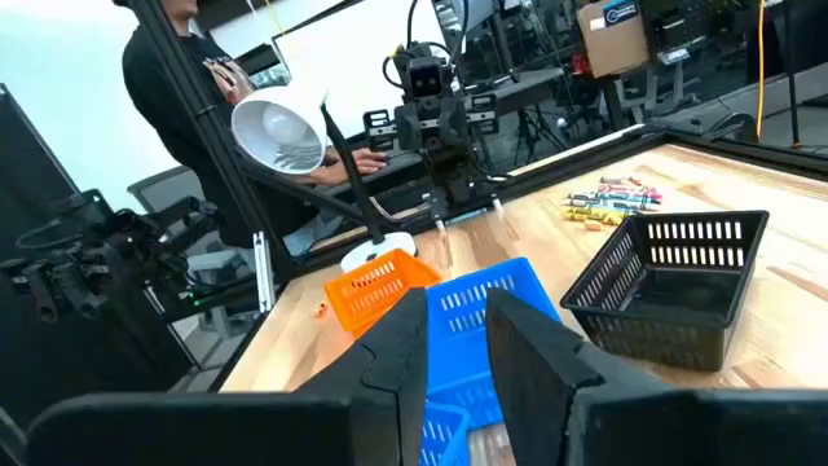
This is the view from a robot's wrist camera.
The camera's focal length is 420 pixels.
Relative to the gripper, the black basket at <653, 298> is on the right.
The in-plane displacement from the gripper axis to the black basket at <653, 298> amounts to 7.7 in to the right and 5.1 in down.
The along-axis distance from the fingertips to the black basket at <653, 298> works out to 9.1 in.
